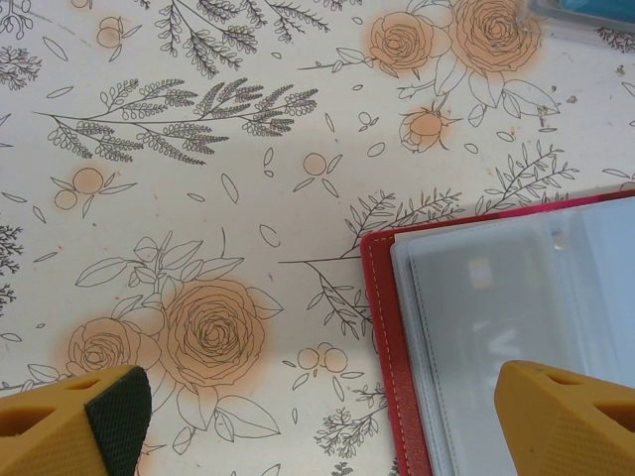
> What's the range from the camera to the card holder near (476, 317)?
Approximately 14.3 centimetres
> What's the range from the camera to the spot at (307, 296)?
Approximately 15.3 centimetres
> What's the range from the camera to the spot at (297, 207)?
Approximately 15.6 centimetres
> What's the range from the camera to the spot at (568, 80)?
Approximately 16.6 centimetres
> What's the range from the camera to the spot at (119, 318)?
Approximately 14.9 centimetres
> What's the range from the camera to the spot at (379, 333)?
Approximately 14.7 centimetres
